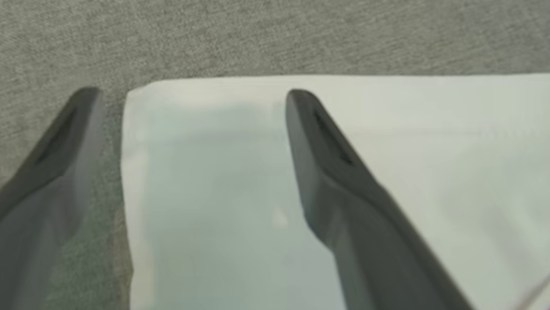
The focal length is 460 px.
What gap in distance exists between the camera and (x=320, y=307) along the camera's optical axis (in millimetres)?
134

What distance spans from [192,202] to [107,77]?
1.69 inches

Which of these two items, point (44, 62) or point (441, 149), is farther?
point (441, 149)

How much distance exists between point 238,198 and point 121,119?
39 millimetres

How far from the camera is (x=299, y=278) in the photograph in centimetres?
13.3

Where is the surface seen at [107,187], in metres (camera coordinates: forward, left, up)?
(0.122, 0.045, -0.009)

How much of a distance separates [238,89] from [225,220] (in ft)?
0.12

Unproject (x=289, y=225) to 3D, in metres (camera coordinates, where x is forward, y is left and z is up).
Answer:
(0.133, -0.004, -0.019)

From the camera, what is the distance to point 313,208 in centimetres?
9.0

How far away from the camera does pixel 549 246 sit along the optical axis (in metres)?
0.15

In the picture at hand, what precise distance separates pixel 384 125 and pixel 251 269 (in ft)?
0.18

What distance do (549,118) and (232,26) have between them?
0.10 metres

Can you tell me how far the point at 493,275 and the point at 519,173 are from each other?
0.03m

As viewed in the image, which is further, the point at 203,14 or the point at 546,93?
the point at 546,93

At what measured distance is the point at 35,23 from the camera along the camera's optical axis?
0.401ft

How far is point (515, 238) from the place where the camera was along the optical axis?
14.5 centimetres

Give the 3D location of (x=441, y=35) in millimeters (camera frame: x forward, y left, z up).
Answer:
(150, -51, 38)

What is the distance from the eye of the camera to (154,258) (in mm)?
124

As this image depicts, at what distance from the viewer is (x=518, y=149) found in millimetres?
149

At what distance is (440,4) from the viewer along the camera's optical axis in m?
0.15
